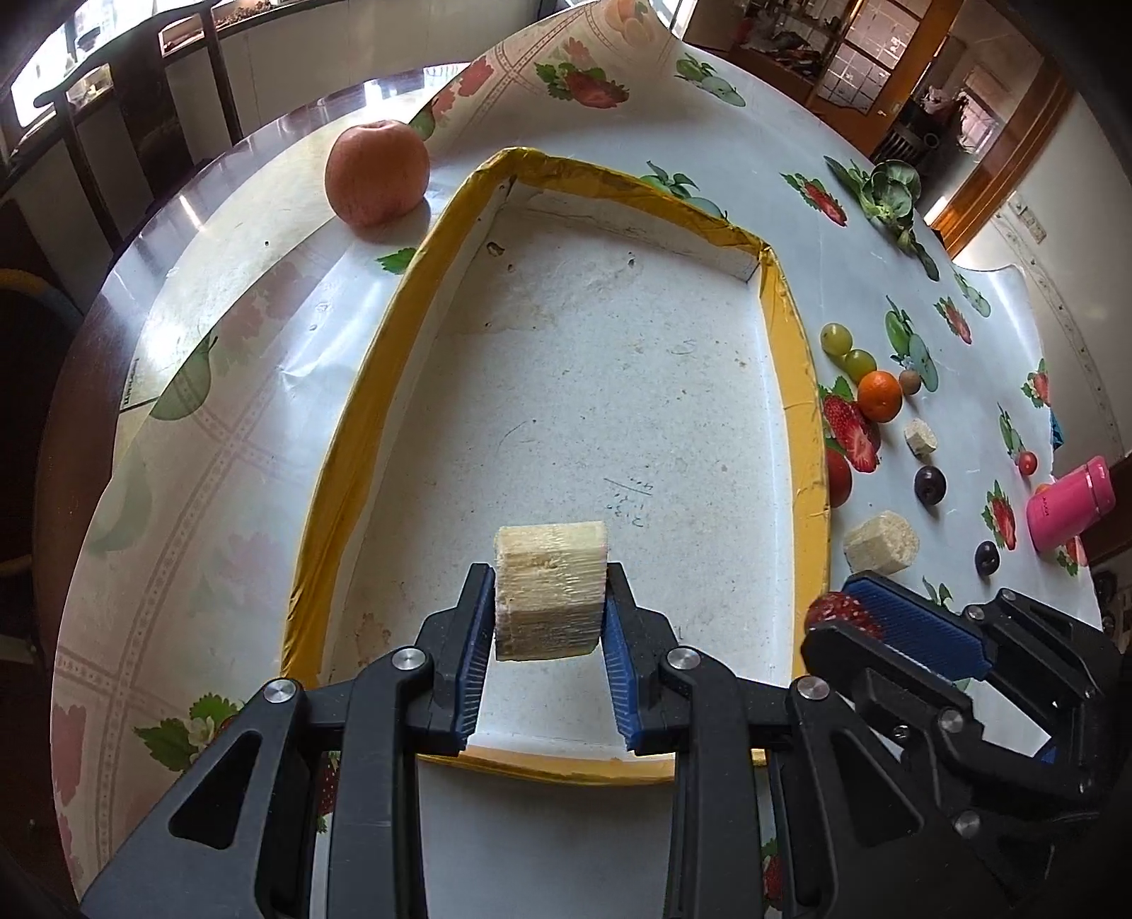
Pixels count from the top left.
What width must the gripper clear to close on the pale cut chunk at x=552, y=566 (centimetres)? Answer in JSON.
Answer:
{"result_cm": 2.7}
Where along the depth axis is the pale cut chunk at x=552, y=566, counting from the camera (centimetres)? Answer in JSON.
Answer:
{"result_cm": 10.4}
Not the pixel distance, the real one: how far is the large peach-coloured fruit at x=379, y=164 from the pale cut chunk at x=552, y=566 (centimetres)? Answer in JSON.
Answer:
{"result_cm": 23.9}
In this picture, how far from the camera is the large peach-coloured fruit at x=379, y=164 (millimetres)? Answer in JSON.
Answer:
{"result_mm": 195}
